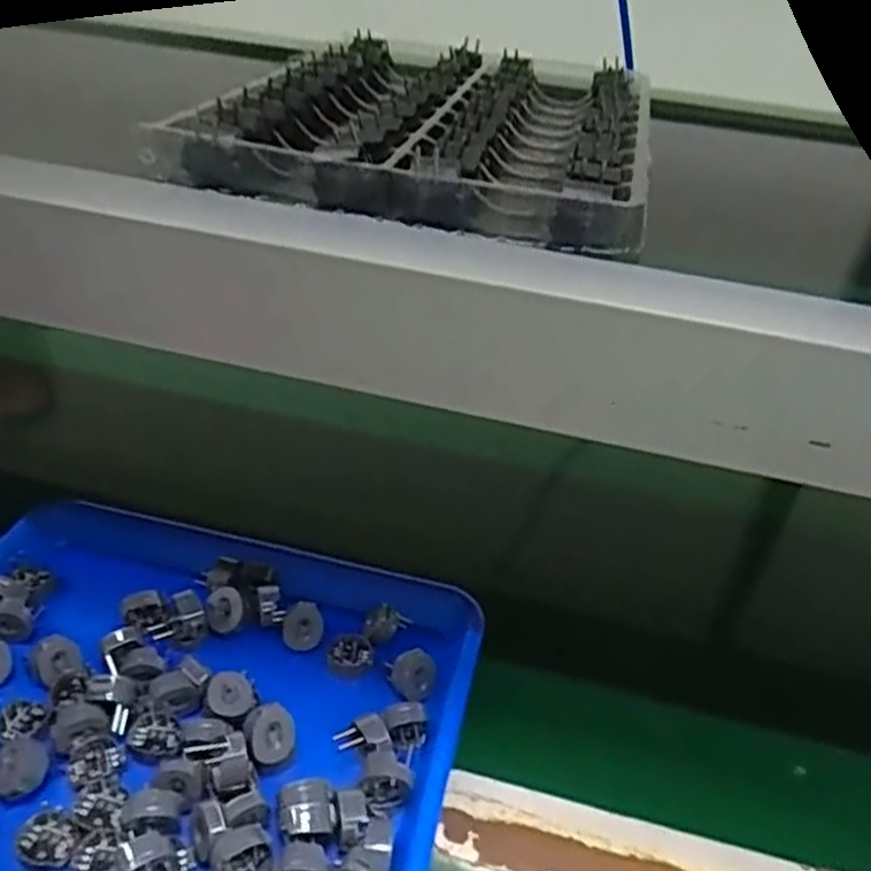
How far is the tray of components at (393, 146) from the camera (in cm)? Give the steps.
Opposite edges: (141, 126), (648, 200)
Actual span ≈ 29.1 cm
Span in the image = √((648 - 141)² + (200 - 126)²) = 512 px
Focal length ≈ 780 px
Depth = focal length · actual span / span in the image = 780 · 29.1 / 512 = 44.3 cm
